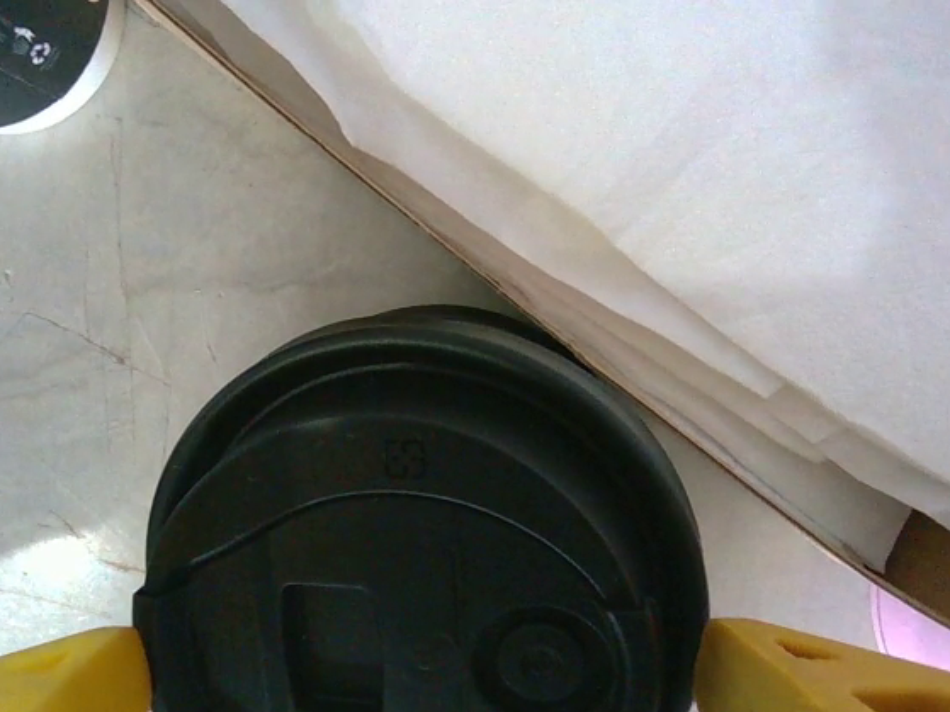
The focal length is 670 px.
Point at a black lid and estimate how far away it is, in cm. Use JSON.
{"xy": [420, 598], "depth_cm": 8.7}
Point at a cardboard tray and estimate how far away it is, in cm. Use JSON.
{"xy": [921, 576], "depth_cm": 12.9}
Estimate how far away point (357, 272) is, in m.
0.163
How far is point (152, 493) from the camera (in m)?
0.171
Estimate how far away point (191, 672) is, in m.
0.099
